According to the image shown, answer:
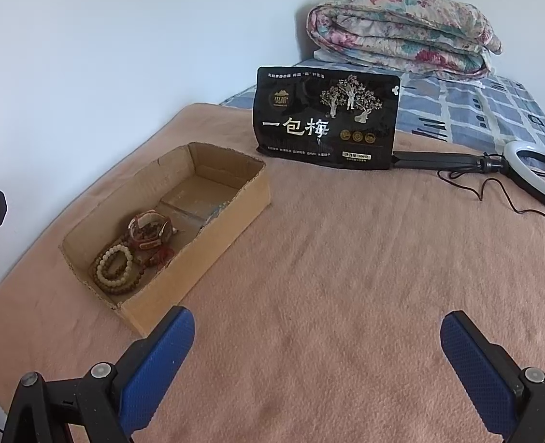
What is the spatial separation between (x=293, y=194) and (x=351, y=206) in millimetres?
86

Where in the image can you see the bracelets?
(116,268)

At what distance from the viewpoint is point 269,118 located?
0.474 m

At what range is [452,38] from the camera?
2.509ft

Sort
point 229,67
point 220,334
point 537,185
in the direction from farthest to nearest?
point 229,67, point 537,185, point 220,334

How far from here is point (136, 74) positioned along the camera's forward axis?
21.39 inches

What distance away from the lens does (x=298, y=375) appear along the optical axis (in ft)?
0.782

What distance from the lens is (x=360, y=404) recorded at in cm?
20.9

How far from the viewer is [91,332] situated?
0.289m

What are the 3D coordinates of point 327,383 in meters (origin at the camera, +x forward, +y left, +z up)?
(0.229, -0.044, -0.142)

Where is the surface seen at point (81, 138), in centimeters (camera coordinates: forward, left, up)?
(48.5, 38.5, 16.1)

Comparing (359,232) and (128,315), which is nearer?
(128,315)

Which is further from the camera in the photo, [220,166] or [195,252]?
[220,166]

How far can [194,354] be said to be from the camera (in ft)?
0.870

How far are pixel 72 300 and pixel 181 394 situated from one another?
0.214 meters

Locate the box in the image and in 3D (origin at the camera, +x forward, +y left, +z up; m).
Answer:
[197,254], at (0.305, 0.079, -0.034)

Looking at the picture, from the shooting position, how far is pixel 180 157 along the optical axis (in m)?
0.453

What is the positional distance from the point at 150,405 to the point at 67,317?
0.335 meters

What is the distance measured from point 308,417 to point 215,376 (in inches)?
3.62
